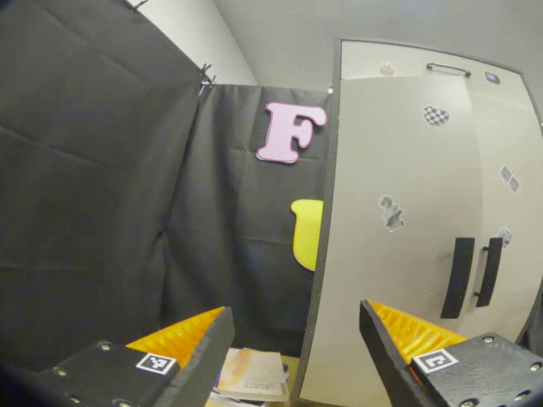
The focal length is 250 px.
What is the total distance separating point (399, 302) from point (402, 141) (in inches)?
12.31

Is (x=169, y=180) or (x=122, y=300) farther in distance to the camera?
(x=169, y=180)

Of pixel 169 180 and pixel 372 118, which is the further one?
pixel 169 180

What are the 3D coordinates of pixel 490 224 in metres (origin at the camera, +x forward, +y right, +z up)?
(0.336, 0.417, -0.057)

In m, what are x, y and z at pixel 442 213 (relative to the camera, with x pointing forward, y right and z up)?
(0.325, 0.269, -0.024)

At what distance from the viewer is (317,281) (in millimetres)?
430

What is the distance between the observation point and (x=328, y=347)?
0.398 m

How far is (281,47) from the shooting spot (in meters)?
1.976

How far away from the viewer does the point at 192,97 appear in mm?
1102

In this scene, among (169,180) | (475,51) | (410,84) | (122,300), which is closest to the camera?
(410,84)

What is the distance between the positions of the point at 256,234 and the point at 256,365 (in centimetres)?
56.4

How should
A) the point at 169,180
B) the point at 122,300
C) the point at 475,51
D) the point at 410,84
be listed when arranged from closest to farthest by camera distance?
the point at 410,84
the point at 122,300
the point at 169,180
the point at 475,51

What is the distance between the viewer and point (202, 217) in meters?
0.990

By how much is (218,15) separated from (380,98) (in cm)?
207.1

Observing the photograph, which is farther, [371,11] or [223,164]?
[371,11]

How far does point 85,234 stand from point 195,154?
62.2 cm

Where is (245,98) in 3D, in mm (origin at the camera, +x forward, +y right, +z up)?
(1132, -140, 592)

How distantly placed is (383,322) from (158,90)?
1.153m

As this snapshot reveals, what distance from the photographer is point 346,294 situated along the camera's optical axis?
0.397 meters

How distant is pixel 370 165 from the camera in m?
0.402

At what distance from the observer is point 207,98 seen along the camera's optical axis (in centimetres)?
115.0

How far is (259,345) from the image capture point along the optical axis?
87.7cm

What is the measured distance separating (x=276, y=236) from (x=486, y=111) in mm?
853
